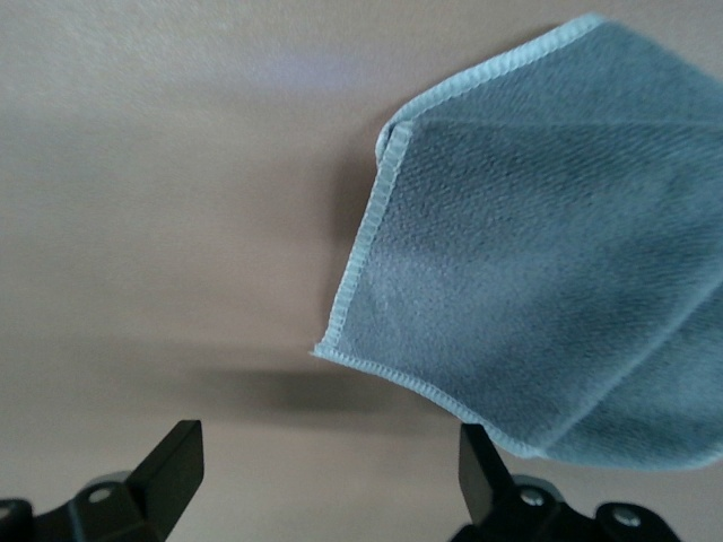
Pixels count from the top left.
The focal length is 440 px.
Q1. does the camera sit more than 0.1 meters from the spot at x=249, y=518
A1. Yes

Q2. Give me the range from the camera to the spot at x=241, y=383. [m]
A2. 0.18 meters, roughly.

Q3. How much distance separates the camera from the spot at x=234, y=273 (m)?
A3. Around 0.17 meters.

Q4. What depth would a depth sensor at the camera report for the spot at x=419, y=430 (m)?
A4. Somewhere near 0.19 meters.

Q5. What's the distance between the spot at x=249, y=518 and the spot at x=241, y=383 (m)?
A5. 0.08 meters

